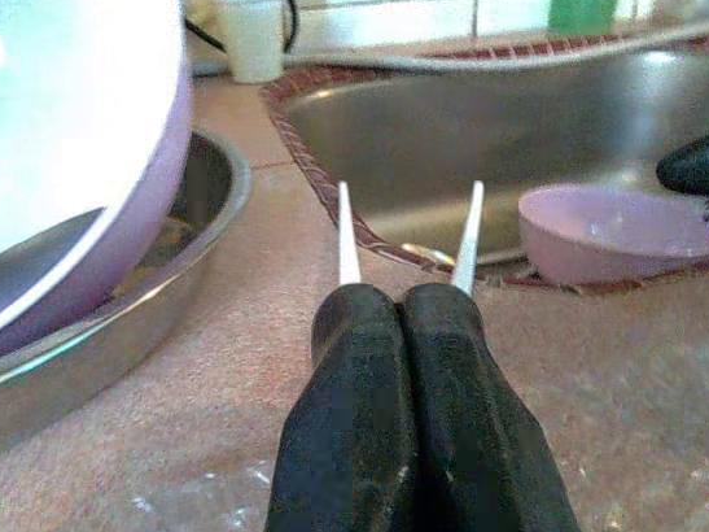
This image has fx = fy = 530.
Let me know the depth of pixel <510, 423>. Tell me briefly.
64 millimeters or so.
Which has more distance from the camera: pixel <13, 318> or pixel <9, 53>? Answer in a sentence.
Pixel <9, 53> is deeper.
How far into the scene is pixel <580, 9>, counting from the camera? Answer in a sentence.
I'd say 489 millimeters.
How far into the scene is pixel <109, 248>, counting from the camera? Answer in a sentence.
That's 108 millimeters.
